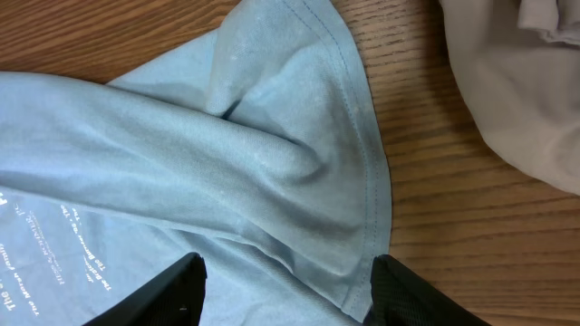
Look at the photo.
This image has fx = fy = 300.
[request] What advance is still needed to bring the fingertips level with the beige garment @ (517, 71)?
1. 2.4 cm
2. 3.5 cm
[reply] 2
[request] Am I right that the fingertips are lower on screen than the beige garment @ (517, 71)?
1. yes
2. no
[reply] 1
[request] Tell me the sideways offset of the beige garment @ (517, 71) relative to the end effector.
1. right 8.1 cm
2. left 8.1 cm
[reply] 1
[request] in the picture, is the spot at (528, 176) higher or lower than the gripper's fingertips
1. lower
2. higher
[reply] 2
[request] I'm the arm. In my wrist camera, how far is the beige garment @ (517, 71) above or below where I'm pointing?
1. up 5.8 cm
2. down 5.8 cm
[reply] 1
